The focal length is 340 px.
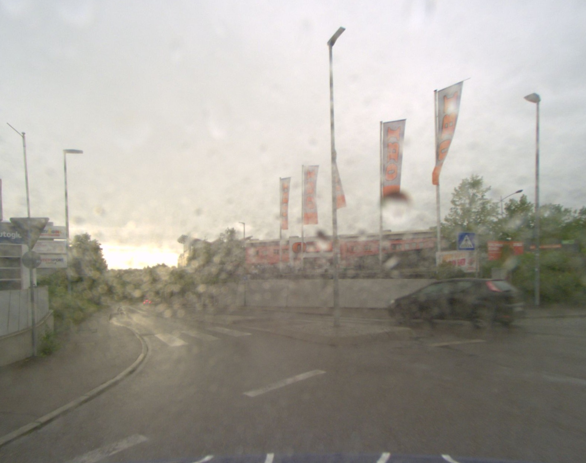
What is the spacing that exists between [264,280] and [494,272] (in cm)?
1995

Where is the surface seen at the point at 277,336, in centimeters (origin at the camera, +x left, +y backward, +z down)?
(49, -992, 314)

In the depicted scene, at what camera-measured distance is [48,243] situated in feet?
106

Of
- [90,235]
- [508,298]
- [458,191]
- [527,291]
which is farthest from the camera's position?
[90,235]

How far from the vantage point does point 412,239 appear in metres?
64.9

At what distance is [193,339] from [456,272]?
11.4m

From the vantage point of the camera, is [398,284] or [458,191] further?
[458,191]

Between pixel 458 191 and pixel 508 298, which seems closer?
pixel 508 298

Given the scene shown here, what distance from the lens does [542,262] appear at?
55.0 ft

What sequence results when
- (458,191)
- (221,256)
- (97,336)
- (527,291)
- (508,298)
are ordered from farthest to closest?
(221,256)
(458,191)
(97,336)
(527,291)
(508,298)

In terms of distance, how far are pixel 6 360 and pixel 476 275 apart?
1579 centimetres

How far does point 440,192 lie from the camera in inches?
660

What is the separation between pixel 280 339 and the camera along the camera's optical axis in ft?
31.6

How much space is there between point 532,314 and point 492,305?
35.7 inches

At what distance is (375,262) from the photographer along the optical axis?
20.3m

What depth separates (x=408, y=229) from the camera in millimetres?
81305

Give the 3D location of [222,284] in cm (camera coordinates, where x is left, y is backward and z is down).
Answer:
(846, -3939, 631)

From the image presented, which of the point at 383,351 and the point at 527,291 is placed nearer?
the point at 383,351

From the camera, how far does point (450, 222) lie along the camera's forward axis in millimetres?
39566

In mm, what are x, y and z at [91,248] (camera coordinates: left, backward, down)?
(38669, -62983, 3275)

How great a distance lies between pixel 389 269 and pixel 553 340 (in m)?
10.9

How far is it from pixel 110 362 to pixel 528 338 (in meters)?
10.2

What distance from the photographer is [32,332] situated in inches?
286
